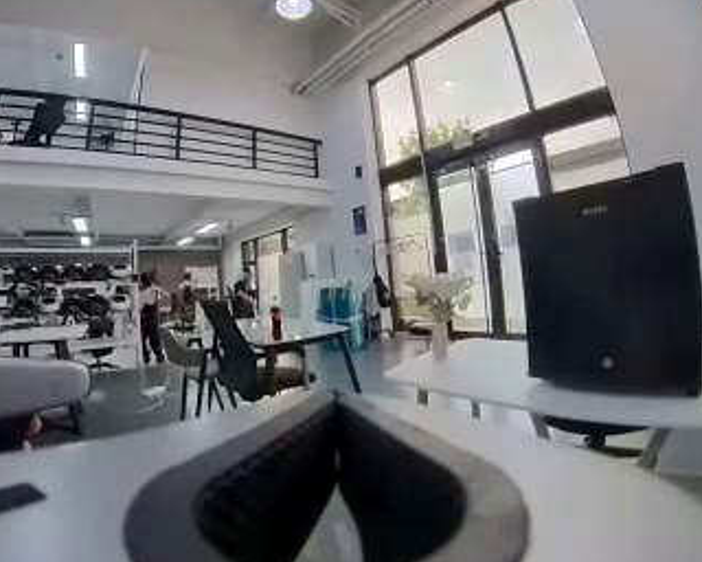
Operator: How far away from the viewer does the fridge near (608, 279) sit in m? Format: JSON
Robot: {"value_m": 0.63}
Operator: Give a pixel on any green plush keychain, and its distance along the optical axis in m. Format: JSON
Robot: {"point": null, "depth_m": null}
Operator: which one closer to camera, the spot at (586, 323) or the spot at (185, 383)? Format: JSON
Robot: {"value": "spot at (586, 323)"}
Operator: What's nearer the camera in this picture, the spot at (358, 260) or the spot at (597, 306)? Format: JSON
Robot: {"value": "spot at (597, 306)"}
